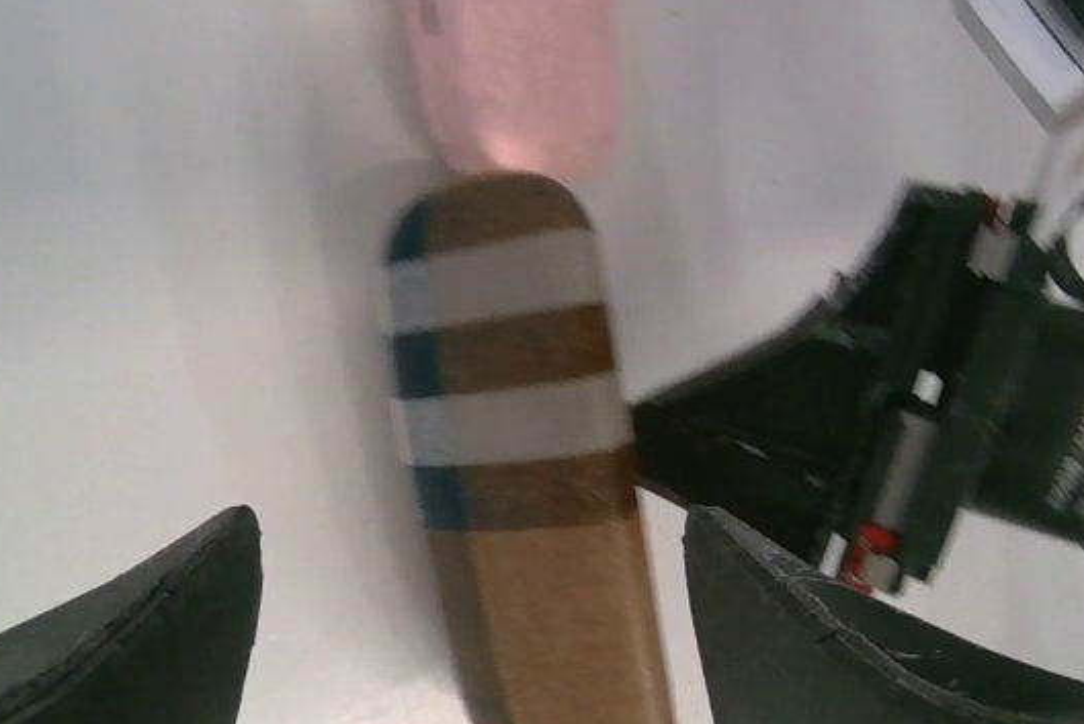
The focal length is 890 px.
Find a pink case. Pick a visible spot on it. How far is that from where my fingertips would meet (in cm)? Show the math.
Where the fingertips would meet: pixel (471, 529), depth ~ 14.9 cm
Pink case: pixel (511, 3), depth ~ 23.5 cm
Ahead = object depth - fingertip depth = 23.5 - 14.9 = 8.6 cm
Right of the fingertips ~ 0.9 cm
Down from the fingertips ~ -13.0 cm
Distance = sqrt(ahead**2 + right**2 + down**2) = sqrt(8.6**2 + 0.9**2 + (-13.0)**2) = 15.6 cm
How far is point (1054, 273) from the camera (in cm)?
20.6
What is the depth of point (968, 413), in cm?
19.8
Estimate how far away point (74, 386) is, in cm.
21.4
